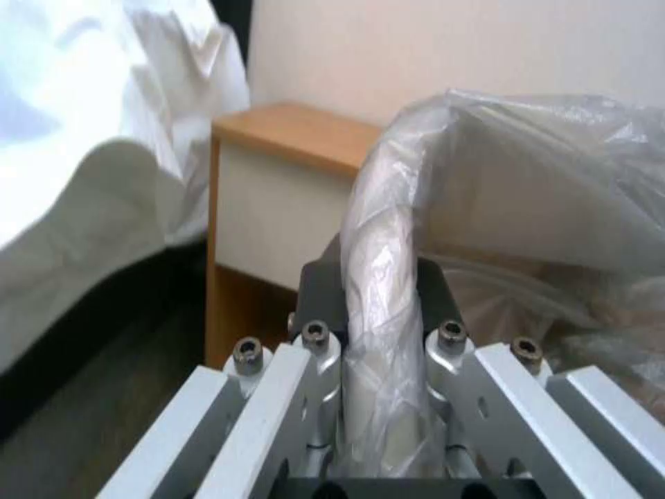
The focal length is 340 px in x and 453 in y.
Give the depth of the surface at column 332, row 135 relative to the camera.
about 55.8 cm
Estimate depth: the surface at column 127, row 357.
about 67.2 cm
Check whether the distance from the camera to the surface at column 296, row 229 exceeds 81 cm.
no
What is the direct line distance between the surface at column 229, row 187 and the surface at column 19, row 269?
about 25.3 cm
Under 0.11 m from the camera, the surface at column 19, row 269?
no
